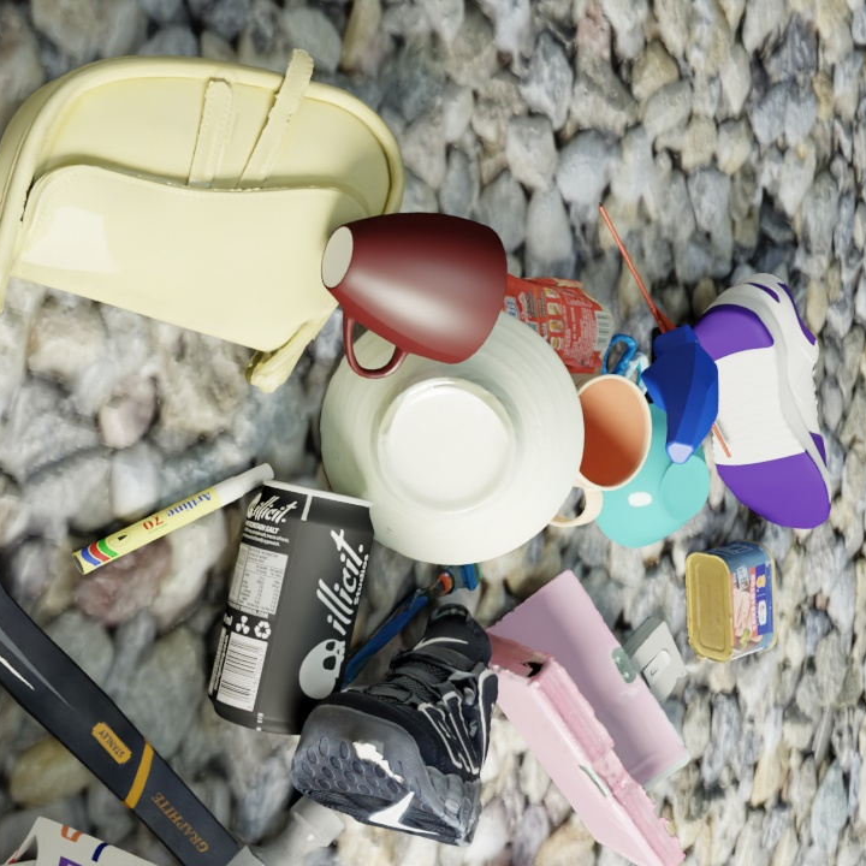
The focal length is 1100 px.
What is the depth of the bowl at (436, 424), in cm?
70.7
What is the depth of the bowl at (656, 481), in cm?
89.3
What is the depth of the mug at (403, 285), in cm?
64.9
